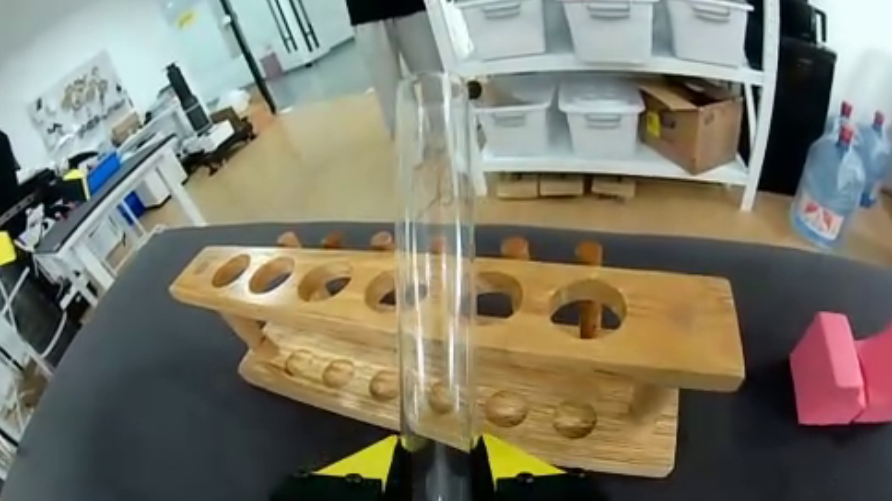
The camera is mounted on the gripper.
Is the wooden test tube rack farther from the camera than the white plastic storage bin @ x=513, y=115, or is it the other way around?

The white plastic storage bin

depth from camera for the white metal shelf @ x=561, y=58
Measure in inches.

Approximately 41.6 inches

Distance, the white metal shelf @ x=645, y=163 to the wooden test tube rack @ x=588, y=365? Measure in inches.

Approximately 56.2 inches

